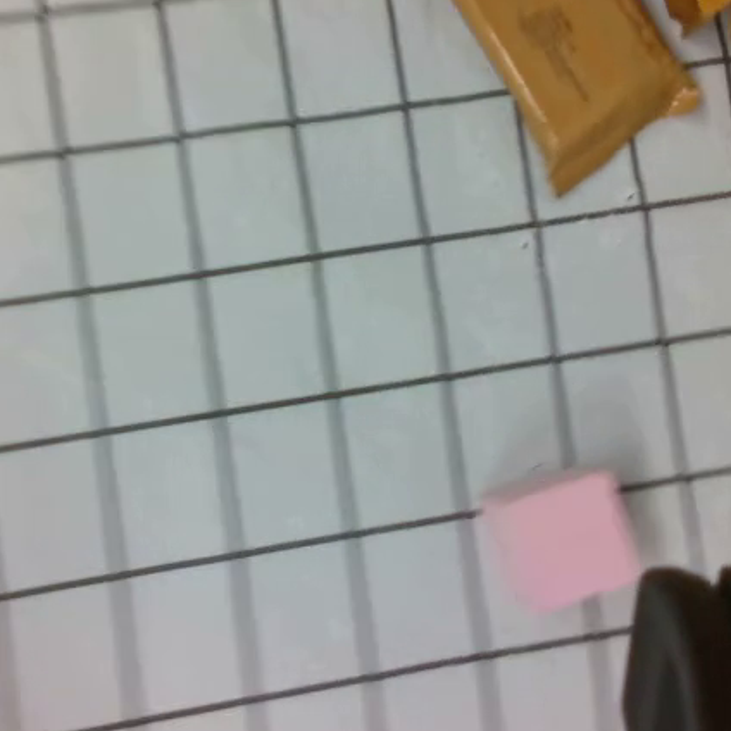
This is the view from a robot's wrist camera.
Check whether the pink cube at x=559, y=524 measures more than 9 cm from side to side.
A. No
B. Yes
A
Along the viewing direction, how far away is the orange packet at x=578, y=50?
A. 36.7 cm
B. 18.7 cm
A
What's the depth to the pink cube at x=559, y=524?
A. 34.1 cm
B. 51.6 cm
A
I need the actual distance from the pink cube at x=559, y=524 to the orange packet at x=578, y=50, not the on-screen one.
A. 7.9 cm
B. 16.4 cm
B
